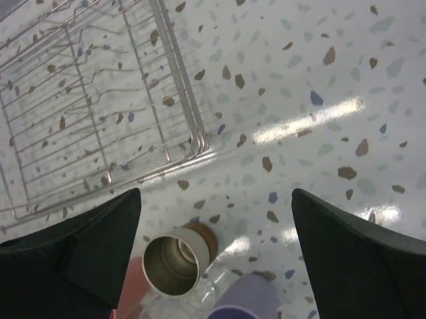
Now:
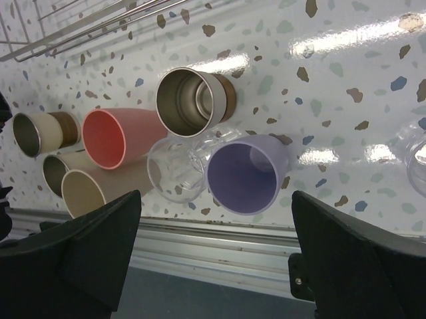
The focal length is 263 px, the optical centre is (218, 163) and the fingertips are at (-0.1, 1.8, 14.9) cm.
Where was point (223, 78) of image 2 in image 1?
[202, 225]
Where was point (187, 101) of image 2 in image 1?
[171, 252]
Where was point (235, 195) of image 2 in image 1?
out of view
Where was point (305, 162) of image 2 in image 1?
[292, 296]
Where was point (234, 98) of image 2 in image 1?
[215, 241]
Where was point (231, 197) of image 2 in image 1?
out of view
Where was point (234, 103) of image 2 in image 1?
[216, 246]
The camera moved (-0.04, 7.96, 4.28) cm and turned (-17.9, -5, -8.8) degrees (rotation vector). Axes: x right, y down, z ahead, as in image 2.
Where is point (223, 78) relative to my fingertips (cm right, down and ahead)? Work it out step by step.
Match in image 1: (202, 225)
Lens distortion: small
Corrected for the turn = (202, 225) rotated by (17.9, 5, 8.8) degrees = (222, 141)
Disparity in y = 141 - 78 = 63 px
Pixels from centre = 141 - 163 = -22 px
Depth = (focal length * move down - pixels from centre * move ahead) / disparity = (263 * 7.96 - (-22) * 4.28) / 63 = (2093.48 - (-94.16)) / 63 = 2187.64 / 63 = 34.7 cm
Right of the camera: about 0.8 cm
Down from the camera: about -11.3 cm
From the fingertips = (right, down, depth) - fingertips = (0.8, -11.3, 34.7) - (-0.1, 1.8, 14.9) = (0.9, -13.1, 19.8) cm
Would the fingertips close on that exact spot? no
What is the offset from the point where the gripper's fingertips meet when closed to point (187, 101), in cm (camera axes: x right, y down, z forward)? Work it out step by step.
Match in image 1: (171, 252)
Lens distortion: small
Corrected for the turn = (171, 252) rotated by (17.9, 5, 8.8) degrees = (190, 160)
Disparity in y = 160 - 101 = 59 px
Pixels from centre = 160 - 163 = -3 px
Depth = (focal length * move down - pixels from centre * move ahead) / disparity = (263 * 7.96 - (-3) * 4.28) / 59 = (2093.48 - (-12.84)) / 59 = 2106.32 / 59 = 35.7 cm
Right of the camera = (x - centre x) * depth / focal length = (187 - 218) * 35.7 / 263 = -4.2 cm
Down from the camera = (y - centre y) * depth / focal length = (101 - 163) * 35.7 / 263 = -8.4 cm
From the fingertips = (right, down, depth) - fingertips = (-4.2, -8.4, 35.7) - (-0.1, 1.8, 14.9) = (-4.1, -10.2, 20.8) cm
Would the fingertips close on that exact spot? no
